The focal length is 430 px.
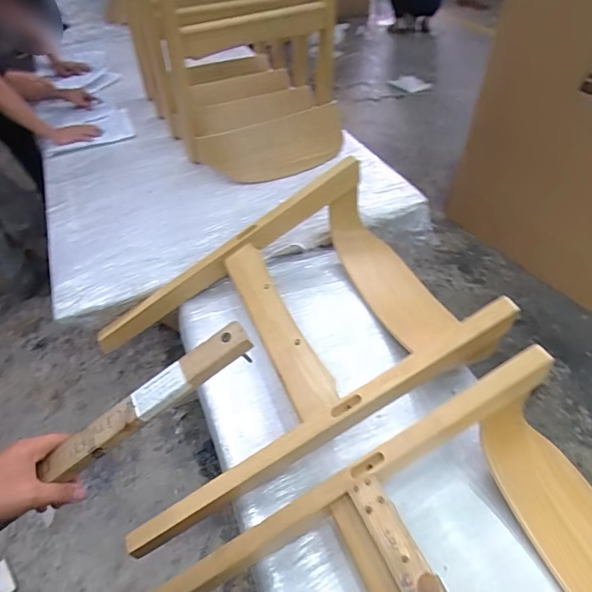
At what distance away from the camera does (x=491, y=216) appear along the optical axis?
80.78 inches

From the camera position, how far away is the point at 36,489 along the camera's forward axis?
1.590 ft

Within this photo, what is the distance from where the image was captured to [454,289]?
1913 millimetres

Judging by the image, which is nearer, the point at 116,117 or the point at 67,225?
the point at 67,225

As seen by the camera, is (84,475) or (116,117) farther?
(116,117)

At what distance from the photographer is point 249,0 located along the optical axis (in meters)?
1.195

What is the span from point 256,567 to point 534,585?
40.3 centimetres

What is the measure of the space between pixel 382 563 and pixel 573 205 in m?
1.855

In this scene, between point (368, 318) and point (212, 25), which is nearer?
point (368, 318)

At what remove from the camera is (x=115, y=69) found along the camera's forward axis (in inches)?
86.90

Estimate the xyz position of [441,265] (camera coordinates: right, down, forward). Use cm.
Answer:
(68.3, -14.5, 202.2)

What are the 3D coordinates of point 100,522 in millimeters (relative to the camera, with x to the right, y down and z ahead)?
(-627, 725, 1377)

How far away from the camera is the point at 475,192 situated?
2.032m

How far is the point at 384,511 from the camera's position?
1.859ft

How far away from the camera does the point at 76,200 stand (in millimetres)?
1325

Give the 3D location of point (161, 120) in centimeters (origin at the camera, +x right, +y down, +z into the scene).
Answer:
(-52.5, -68.5, 167.5)

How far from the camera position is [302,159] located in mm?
1305

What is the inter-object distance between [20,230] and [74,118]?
21.57 inches

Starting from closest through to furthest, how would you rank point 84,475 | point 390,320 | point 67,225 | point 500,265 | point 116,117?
point 390,320, point 67,225, point 84,475, point 116,117, point 500,265

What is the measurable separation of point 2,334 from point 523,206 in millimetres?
2499

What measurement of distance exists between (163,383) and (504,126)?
186.4 centimetres

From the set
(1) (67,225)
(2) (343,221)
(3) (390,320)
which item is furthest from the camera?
(1) (67,225)

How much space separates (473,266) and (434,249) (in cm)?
19.6
